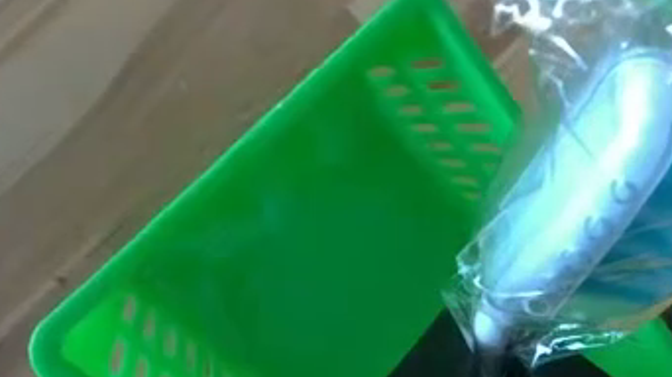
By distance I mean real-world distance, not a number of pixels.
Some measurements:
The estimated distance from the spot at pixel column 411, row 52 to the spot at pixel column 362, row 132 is 5 cm.
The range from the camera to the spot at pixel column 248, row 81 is 19 cm.
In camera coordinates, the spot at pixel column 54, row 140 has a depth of 17 cm.
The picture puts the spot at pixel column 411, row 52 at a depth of 15 cm.
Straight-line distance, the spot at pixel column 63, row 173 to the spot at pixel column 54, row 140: 1 cm.
